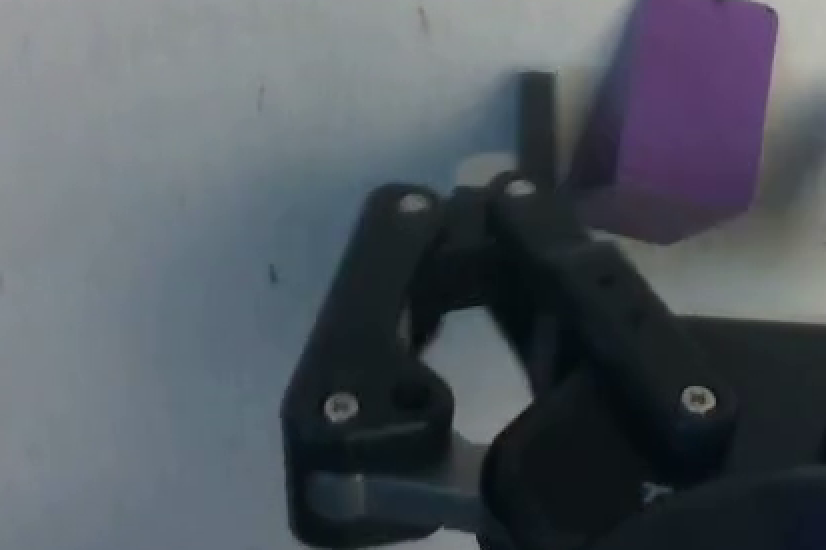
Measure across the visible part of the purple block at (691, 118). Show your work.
Actual size ≈ 3.3 cm
Edges: (600, 93), (760, 137)
Size in pixels = √((760 - 600)² + (137 - 93)²) = 166 px
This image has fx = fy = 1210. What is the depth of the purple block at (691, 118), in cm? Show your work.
Depth = focal length · actual size / size in pixels = 1210 · 3.3 / 166 = 24.1 cm
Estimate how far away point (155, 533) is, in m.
0.313
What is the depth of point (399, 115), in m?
0.246
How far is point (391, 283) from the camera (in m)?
0.169
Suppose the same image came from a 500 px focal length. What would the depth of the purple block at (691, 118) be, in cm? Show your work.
Depth = focal length · actual size / size in pixels = 500 · 3.3 / 166 = 9.9 cm
